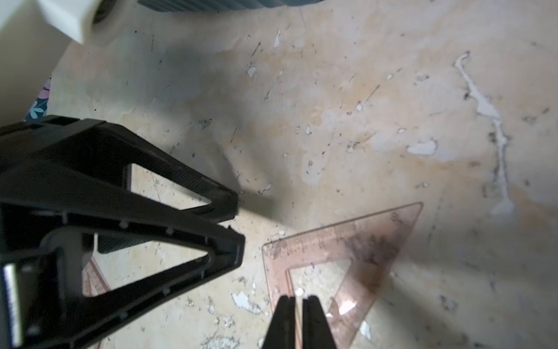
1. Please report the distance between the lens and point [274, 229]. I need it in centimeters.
14.6
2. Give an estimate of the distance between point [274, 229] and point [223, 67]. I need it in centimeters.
10.9
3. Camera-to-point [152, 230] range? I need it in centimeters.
8.8
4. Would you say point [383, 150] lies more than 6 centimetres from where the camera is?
Yes.
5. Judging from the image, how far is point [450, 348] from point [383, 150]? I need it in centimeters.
7.4
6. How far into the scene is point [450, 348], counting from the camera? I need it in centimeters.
9.4
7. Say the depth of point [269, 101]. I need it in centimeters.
15.1
